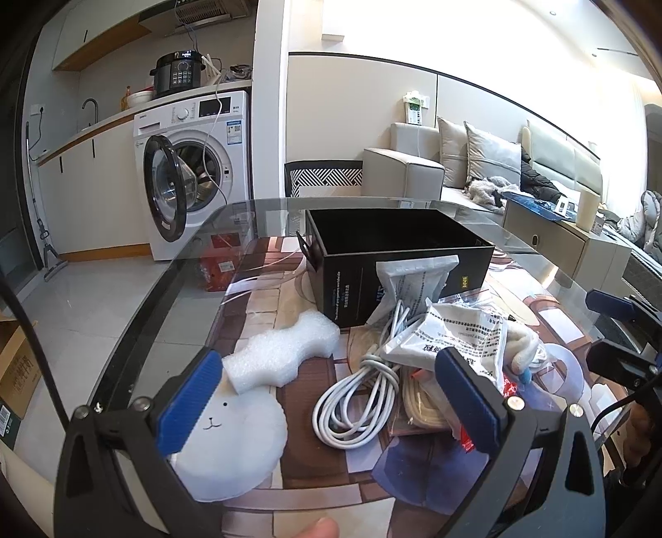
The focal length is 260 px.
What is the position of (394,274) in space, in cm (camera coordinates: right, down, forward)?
(4.7, 0.0, 17.5)

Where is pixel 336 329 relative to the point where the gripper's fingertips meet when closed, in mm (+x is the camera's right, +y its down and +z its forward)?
(6, 8, 64)

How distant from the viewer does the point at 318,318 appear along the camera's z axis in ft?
0.67

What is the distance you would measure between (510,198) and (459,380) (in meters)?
1.00

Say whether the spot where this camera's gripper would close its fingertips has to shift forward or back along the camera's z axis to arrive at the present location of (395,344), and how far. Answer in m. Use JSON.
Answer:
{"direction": "forward", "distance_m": 0.027}

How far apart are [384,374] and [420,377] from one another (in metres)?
0.02

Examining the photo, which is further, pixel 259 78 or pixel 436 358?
pixel 259 78

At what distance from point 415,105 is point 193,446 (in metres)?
1.85

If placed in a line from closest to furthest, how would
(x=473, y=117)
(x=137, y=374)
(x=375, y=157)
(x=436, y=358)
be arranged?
(x=436, y=358), (x=137, y=374), (x=375, y=157), (x=473, y=117)

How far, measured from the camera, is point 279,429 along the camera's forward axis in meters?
0.14

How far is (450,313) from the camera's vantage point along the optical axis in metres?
0.16

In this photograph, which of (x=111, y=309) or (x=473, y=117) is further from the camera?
(x=473, y=117)

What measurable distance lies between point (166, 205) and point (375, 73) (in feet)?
4.89

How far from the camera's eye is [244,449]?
12.6cm

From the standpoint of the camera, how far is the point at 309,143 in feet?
4.93

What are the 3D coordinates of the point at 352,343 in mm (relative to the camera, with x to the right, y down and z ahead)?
(21, 59, 212)

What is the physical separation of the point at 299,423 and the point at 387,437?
58 mm

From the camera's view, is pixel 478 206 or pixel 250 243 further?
pixel 478 206

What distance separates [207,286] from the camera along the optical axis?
283 millimetres

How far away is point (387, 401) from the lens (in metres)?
0.14

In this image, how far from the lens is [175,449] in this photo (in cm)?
6.1

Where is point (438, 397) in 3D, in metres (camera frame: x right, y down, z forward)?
(0.068, 0.076, 0.134)

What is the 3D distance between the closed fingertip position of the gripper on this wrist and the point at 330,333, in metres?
0.06

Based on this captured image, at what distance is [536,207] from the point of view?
65.8 cm

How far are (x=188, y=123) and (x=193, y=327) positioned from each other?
3.561 ft

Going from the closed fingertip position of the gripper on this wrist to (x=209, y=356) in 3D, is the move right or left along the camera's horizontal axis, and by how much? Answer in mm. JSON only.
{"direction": "left", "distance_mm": 53}

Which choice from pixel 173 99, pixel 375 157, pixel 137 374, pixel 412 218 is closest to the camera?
pixel 137 374
